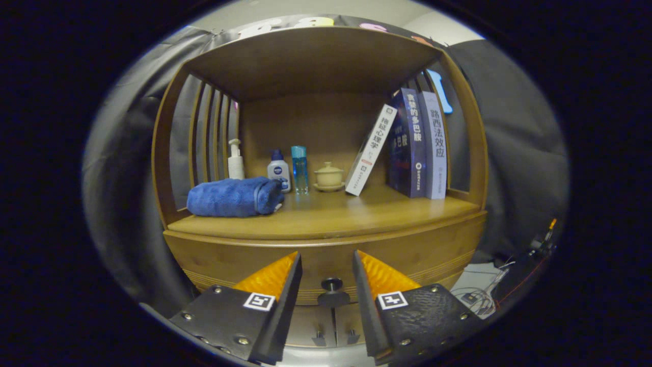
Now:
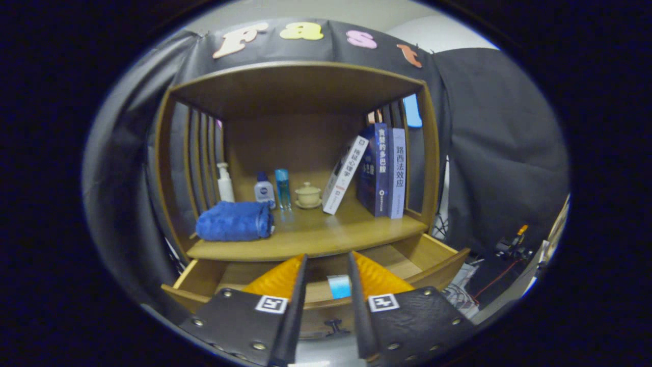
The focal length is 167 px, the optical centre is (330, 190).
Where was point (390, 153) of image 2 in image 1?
[424, 118]
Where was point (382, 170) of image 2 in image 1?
[417, 138]
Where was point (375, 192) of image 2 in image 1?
[410, 166]
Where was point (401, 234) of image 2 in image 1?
[444, 214]
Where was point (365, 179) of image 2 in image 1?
[396, 155]
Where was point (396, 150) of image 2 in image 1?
[430, 114]
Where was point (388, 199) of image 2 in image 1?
[427, 174]
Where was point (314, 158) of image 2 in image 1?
[337, 139]
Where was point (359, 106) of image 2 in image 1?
[382, 85]
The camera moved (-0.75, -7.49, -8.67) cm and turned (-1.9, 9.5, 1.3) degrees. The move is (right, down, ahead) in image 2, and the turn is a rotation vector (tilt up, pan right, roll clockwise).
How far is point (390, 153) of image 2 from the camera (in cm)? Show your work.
Same point in image 1: (424, 118)
Lens distortion: too large to triangulate
Depth ≈ 37.7 cm
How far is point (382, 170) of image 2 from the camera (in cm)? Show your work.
Same point in image 1: (417, 138)
Lens distortion: too large to triangulate
Depth ≈ 39.6 cm
